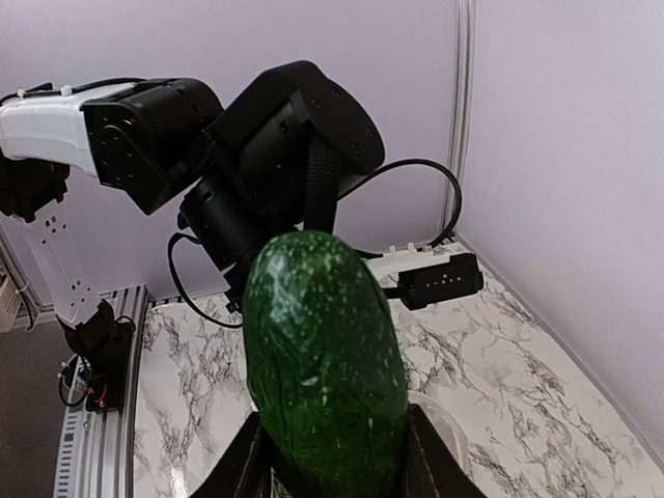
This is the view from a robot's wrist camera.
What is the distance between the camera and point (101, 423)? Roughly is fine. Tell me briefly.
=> 435 mm from the camera.
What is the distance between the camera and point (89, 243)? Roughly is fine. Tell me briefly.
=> 647 mm from the camera.
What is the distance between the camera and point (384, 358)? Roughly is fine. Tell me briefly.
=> 73 mm from the camera.
